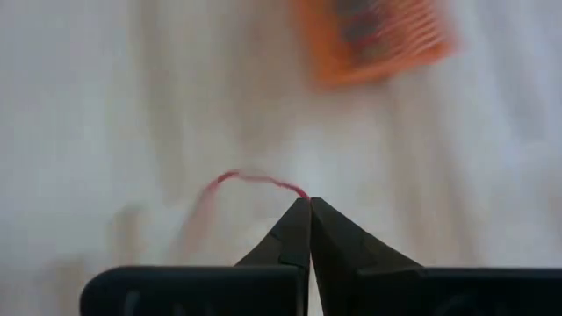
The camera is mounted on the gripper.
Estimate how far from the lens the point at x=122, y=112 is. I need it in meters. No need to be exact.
0.20 m
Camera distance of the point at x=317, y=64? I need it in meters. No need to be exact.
0.25 m
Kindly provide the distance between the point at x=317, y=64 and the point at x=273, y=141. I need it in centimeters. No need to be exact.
8 cm
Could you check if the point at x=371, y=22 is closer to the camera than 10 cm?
No
